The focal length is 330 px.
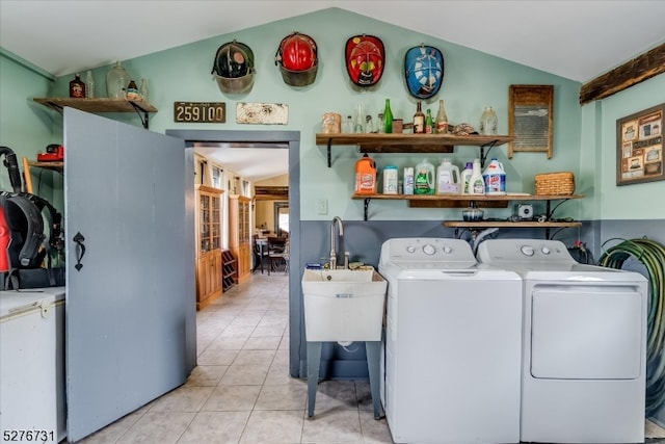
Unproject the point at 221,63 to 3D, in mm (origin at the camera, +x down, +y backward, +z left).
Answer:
(-1113, -2340, 780)

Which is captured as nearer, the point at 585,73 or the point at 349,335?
the point at 349,335

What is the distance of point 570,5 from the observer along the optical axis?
1.85 meters

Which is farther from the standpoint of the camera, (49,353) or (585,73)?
(585,73)

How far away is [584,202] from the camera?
2471mm

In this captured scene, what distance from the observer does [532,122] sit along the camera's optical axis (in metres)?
2.46

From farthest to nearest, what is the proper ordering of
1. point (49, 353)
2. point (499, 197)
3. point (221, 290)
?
point (221, 290)
point (499, 197)
point (49, 353)

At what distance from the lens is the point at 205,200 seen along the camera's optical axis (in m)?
4.85

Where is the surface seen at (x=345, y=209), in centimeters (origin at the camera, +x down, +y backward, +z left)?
(-9, -248, -10)

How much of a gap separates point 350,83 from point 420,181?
0.89 metres

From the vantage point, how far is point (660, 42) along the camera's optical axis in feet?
6.34

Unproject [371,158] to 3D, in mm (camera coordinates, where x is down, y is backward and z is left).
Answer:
(-460, -2406, -282)

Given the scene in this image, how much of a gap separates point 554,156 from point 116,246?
3.06 meters

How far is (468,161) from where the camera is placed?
2455 mm

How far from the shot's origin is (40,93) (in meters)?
2.30

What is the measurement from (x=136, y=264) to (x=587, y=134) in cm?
326

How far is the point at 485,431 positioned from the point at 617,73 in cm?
236

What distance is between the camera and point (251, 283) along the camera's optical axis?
6418 mm

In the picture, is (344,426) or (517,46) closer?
(344,426)

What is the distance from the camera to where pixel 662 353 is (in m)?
1.94

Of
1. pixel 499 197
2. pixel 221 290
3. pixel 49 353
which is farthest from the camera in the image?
pixel 221 290

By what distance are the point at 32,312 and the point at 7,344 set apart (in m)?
0.17

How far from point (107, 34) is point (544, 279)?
3.00 m
